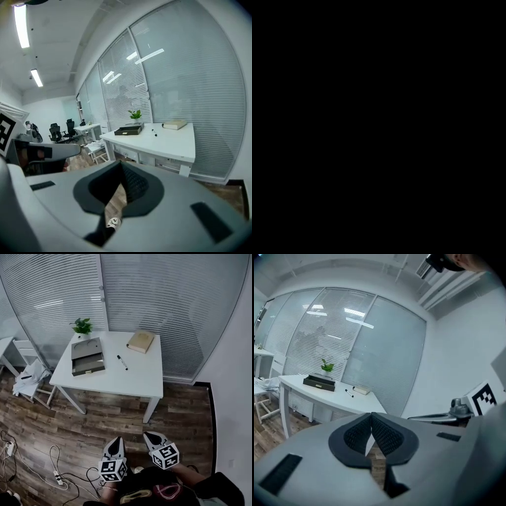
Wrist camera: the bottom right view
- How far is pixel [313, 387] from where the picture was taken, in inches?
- It's roughly 15.4 in from the lens.
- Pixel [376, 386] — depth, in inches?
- Looks like 41.6 in.
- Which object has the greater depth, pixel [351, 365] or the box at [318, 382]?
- Pixel [351, 365] is further away.
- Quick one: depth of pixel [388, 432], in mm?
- It's 73 mm away.
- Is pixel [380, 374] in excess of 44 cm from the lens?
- Yes.
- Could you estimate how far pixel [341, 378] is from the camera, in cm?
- It's about 91.2 cm away.
